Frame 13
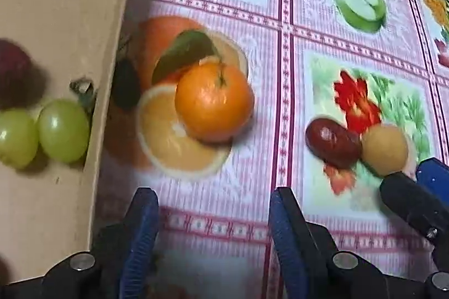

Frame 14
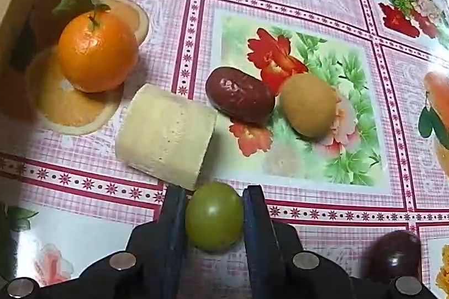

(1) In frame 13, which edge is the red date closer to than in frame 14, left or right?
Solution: Right
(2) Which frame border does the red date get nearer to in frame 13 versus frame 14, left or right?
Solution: Right
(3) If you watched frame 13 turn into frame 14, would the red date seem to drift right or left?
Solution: Left
